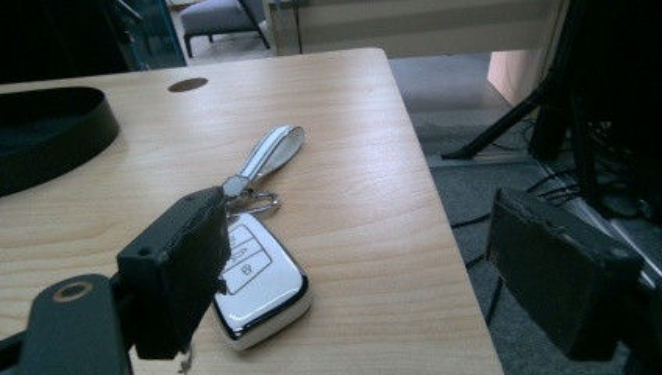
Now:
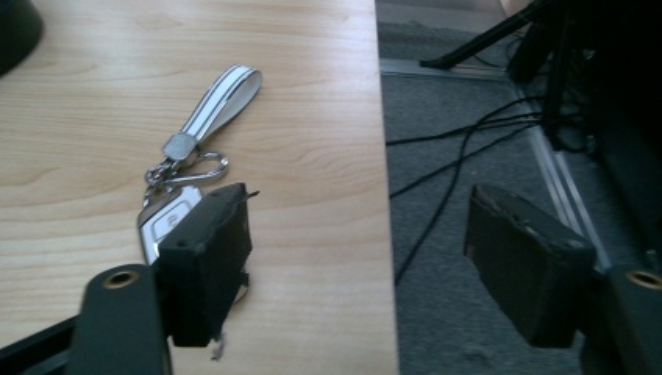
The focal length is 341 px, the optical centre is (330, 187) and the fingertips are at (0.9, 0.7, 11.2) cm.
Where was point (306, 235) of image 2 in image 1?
[366, 250]
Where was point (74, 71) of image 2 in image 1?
[141, 153]
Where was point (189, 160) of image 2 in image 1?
[243, 199]
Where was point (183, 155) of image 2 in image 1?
[237, 192]
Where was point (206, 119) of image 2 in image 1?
[257, 164]
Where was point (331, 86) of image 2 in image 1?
[368, 135]
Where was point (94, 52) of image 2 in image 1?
[158, 139]
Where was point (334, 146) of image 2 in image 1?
[380, 176]
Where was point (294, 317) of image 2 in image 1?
[366, 329]
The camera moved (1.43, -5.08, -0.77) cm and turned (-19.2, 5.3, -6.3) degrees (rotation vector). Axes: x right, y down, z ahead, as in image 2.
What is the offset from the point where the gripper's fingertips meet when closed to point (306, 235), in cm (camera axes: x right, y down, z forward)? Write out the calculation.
Match in image 1: (366, 250)
Lens distortion: small
Without the rotation = (366, 250) rotated by (19.2, -5.3, 6.3) degrees = (333, 137)
Parallax in y = 137 − 235 = -98 px
Pixels from centre = 137 − 187 = -50 px
Depth = (focal length × move down − pixels from centre × move ahead) ÷ parallax = (341 × (-5.08) − (-50) × (-0.77)) ÷ (-98) = (-1732.28 − 38.5) ÷ (-98) = -1770.78 ÷ (-98) = 18.1 cm
Right of the camera = (x − centre x) × depth ÷ focal length = (306 − 330) × 18.1 ÷ 341 = -1.3 cm
Down from the camera = (y − centre y) × depth ÷ focal length = (235 − 187) × 18.1 ÷ 341 = 2.5 cm
Offset = (right, down, depth) − fingertips = (-1.3, 2.5, 18.1) − (0.9, 0.7, 11.2) = (-2.2, 1.8, 6.9) cm
Would closing now pinch that exact spot? no
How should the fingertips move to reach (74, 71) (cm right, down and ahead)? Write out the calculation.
Match in image 1: (141, 153)
Lens distortion: small
Without the rotation = (141, 153) rotated by (19.2, -5.3, 6.3) degrees = (85, -5)
Parallax in y = -5 − 71 = -76 px
Pixels from centre = -5 − 187 = -192 px
Depth = (focal length × move down − pixels from centre × move ahead) ÷ parallax = (341 × (-5.08) − (-192) × (-0.77)) ÷ (-76) = (-1732.28 − 147.84) ÷ (-76) = -1880.12 ÷ (-76) = 24.7 cm
Right of the camera ≈ -18.8 cm
Down from the camera ≈ -8.5 cm
Offset = (right, down, depth) − fingertips = (-18.8, -8.5, 24.7) − (0.9, 0.7, 11.2) = (-19.7, -9.2, 13.5) cm
Would closing now pinch that exact spot? no
